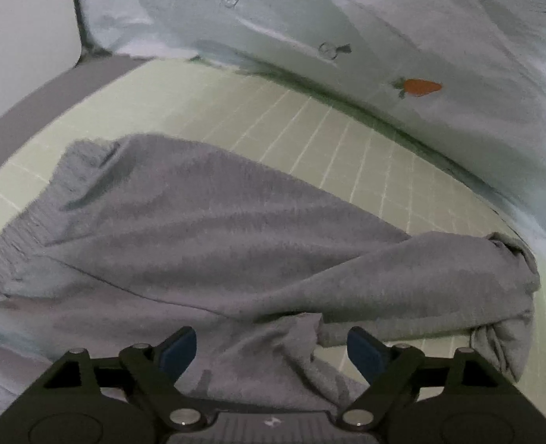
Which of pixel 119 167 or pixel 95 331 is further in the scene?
pixel 119 167

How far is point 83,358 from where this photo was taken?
0.08 m

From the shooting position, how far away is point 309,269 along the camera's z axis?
268mm

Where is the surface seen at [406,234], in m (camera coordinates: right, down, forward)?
(0.153, 0.012, 0.316)

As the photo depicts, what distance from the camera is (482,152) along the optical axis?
15.36 inches

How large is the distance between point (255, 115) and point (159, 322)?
32.2cm

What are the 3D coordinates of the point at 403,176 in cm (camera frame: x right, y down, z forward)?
(19.0, -7.2, 40.8)

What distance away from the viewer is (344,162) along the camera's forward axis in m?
0.40

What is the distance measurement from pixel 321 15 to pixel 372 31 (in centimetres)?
7.6

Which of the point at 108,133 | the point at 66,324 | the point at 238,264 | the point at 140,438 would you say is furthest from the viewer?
the point at 108,133

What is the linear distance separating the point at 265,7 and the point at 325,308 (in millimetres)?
439

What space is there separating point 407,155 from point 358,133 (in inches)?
3.43

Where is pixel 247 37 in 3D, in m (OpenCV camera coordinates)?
(-0.047, -0.316, 0.434)

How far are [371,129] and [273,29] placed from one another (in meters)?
0.23

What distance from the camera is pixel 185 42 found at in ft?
1.60

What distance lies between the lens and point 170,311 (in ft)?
0.69

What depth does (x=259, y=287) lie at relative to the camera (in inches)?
9.52

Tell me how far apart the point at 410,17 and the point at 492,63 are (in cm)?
13.2

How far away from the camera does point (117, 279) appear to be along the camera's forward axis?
224 millimetres

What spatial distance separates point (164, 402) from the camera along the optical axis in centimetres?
6.0

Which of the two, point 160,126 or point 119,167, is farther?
point 160,126

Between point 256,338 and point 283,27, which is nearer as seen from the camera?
point 256,338

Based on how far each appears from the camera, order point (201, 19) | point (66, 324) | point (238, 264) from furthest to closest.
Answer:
point (201, 19) > point (238, 264) > point (66, 324)
